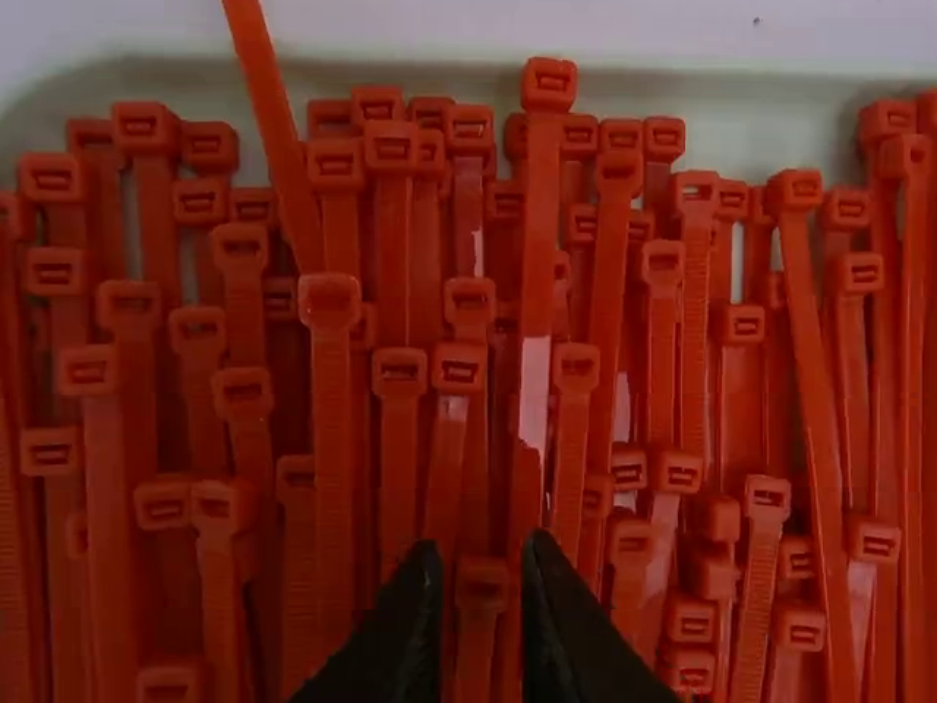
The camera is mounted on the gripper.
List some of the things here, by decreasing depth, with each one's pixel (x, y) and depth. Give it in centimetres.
1. red cable tie: [663, 138], 11.7 cm
2. red cable tie: [741, 328], 11.7 cm
3. red cable tie: [883, 119], 11.5 cm
4. red cable tie: [766, 507], 11.3 cm
5. red cable tie: [792, 194], 11.3 cm
6. red cable tie: [798, 627], 11.1 cm
7. red cable tie: [469, 132], 10.6 cm
8. red cable tie: [576, 366], 10.5 cm
9. red cable tie: [207, 148], 10.4 cm
10. red cable tie: [199, 205], 10.2 cm
11. red cable tie: [91, 139], 10.1 cm
12. red cable tie: [240, 251], 10.1 cm
13. red cable tie: [482, 585], 10.0 cm
14. red cable tie: [400, 374], 9.9 cm
15. red cable tie: [196, 334], 9.8 cm
16. red cable tie: [296, 479], 9.8 cm
17. red cable tie: [249, 34], 9.7 cm
18. red cable tie: [243, 402], 9.7 cm
19. red cable tie: [224, 514], 9.4 cm
20. red cable tie: [330, 303], 8.9 cm

